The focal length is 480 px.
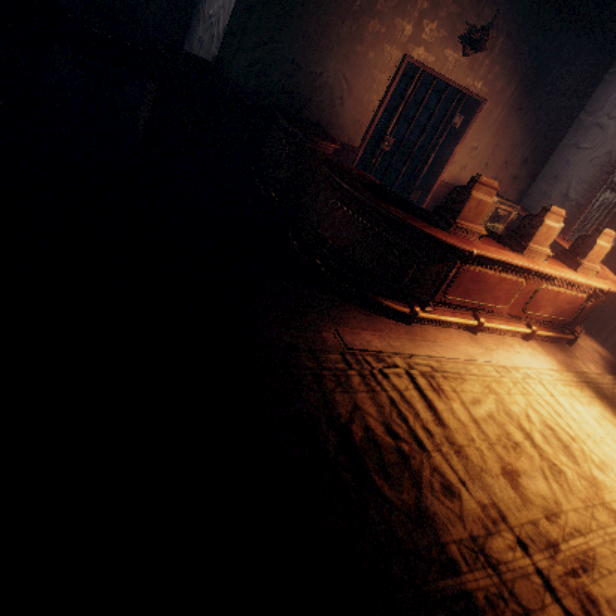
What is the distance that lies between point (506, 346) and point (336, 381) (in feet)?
9.22

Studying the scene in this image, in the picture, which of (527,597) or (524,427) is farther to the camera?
(524,427)

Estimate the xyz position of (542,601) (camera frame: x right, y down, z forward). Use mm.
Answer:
(1321, 1624, 2689)

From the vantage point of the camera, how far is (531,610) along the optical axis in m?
2.61

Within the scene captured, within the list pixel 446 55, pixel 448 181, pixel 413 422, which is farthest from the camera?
pixel 448 181

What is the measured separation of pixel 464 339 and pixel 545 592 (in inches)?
106

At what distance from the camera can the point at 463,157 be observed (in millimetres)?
7366

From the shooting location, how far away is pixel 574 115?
7552 millimetres

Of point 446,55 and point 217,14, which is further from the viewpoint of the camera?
point 446,55

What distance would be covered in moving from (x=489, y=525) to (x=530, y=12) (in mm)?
6663

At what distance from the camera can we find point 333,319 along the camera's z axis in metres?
4.28

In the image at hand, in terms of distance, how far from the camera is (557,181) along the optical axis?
7.83 m

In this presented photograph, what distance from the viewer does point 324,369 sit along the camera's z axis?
141 inches

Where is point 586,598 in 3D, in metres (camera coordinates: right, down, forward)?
(1.67, 1.71, 2.83)

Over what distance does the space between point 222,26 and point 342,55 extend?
1.47 meters

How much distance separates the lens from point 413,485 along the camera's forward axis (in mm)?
2994

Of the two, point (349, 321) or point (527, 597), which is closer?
point (527, 597)

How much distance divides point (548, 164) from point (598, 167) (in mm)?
959

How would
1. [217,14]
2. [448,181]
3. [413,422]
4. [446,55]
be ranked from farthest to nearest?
1. [448,181]
2. [446,55]
3. [217,14]
4. [413,422]

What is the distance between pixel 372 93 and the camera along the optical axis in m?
6.20

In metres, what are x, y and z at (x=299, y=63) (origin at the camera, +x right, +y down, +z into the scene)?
(-0.09, -3.02, 5.67)

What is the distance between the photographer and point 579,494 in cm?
362

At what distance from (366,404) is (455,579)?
3.91 feet
